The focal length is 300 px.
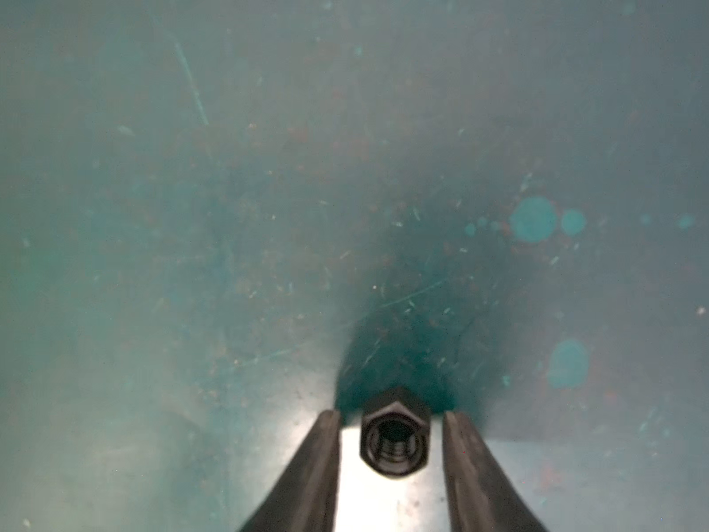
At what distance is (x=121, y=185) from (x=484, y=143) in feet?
0.40

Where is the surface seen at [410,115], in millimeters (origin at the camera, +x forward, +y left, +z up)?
(91, -18, 44)

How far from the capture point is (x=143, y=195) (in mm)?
108

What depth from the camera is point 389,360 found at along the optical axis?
0.325 feet

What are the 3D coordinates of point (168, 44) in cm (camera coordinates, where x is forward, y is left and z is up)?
(10.2, 6.0, 6.8)

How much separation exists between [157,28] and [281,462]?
143mm

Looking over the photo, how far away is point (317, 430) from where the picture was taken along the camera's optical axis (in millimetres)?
84

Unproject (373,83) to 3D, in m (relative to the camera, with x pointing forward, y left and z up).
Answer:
(0.092, -0.006, 0.053)

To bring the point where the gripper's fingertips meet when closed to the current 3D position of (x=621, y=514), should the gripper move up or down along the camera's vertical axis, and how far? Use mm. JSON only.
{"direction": "down", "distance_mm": 26}

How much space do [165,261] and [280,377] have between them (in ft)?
0.18

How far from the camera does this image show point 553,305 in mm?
88

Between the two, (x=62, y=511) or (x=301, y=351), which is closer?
(x=301, y=351)

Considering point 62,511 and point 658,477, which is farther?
point 62,511

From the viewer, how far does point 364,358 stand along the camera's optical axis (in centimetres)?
10.0

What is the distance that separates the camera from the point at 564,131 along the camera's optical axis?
0.275ft

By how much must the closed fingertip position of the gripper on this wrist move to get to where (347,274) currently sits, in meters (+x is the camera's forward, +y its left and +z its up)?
(0.003, 0.011, 0.047)

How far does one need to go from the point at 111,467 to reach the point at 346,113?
0.480 ft

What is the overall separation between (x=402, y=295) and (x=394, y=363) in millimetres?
22

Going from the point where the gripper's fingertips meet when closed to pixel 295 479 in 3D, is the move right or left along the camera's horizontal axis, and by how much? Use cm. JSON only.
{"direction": "left", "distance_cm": 2.2}

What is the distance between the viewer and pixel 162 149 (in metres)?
0.11

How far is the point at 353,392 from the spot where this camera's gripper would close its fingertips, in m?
0.01

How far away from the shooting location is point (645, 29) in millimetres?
78

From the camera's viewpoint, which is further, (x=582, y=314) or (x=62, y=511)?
(x=62, y=511)

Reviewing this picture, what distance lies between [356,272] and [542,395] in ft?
0.23

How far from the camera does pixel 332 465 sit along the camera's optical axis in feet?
0.28
